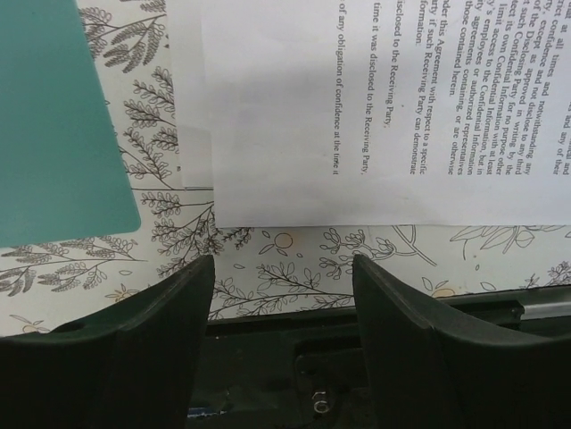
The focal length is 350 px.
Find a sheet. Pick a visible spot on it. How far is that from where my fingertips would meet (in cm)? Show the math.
Where the fingertips would meet: pixel (282, 263), depth ~ 14.9 cm
Sheet: pixel (185, 35), depth ~ 13.8 cm
Ahead = object depth - fingertip depth = 13.8 - 14.9 = -1.1 cm
Right of the fingertips ~ -3.9 cm
Down from the fingertips ~ -9.2 cm
Total distance = sqrt(ahead**2 + right**2 + down**2) = sqrt((-1.1)**2 + (-3.9)**2 + (-9.2)**2) = 10.1 cm
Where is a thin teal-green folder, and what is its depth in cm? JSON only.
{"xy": [64, 182], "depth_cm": 16.5}
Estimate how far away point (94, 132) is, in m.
0.155
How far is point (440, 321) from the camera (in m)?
0.079
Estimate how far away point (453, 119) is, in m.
0.150
